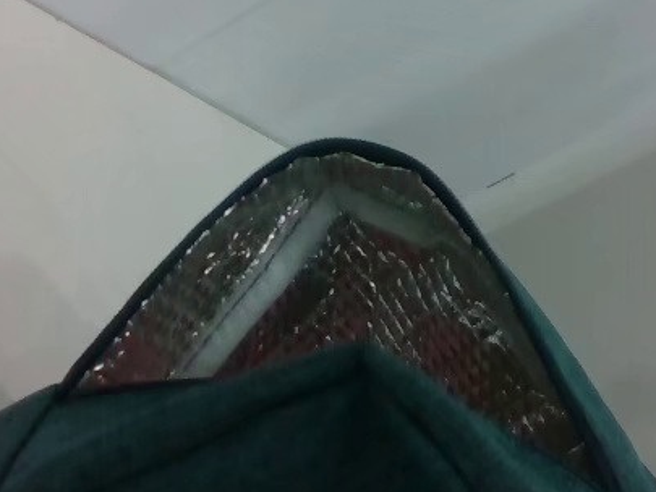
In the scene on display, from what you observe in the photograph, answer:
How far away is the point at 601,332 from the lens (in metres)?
1.440

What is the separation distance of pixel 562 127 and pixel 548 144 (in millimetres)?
48

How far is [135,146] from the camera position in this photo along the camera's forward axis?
55.3 centimetres

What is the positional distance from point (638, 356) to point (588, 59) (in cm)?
65.7

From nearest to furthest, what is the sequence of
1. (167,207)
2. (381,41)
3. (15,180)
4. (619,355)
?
(15,180) < (167,207) < (381,41) < (619,355)

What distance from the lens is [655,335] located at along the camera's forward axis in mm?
1424

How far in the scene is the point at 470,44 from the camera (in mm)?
775

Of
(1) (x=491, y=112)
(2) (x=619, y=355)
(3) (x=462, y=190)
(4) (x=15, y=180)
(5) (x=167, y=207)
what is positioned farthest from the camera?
(2) (x=619, y=355)

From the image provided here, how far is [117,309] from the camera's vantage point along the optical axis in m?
0.442

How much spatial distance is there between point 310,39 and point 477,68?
8.46 inches

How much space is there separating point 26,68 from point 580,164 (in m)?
0.943

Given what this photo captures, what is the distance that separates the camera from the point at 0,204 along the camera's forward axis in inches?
15.62

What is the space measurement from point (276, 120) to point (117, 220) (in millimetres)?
309

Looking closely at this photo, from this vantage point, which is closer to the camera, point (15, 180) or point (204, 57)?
point (15, 180)

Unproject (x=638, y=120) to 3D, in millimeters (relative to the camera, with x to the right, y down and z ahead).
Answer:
(380, -154, 1201)

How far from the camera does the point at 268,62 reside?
0.674 metres

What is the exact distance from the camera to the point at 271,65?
680mm

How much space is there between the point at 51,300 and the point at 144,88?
9.51 inches

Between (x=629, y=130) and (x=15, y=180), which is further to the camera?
(x=629, y=130)

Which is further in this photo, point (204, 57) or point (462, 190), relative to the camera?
point (462, 190)

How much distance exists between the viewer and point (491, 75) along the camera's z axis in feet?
2.806

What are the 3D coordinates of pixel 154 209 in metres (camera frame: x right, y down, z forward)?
(-0.093, -0.019, 0.534)

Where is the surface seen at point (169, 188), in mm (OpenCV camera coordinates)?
(-90, -33, 568)
